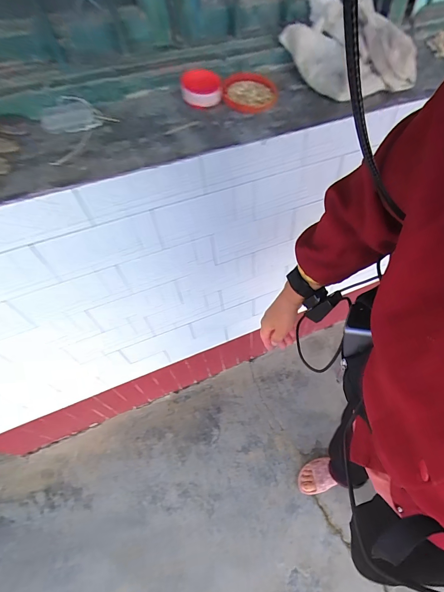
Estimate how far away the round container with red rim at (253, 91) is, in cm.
59.5
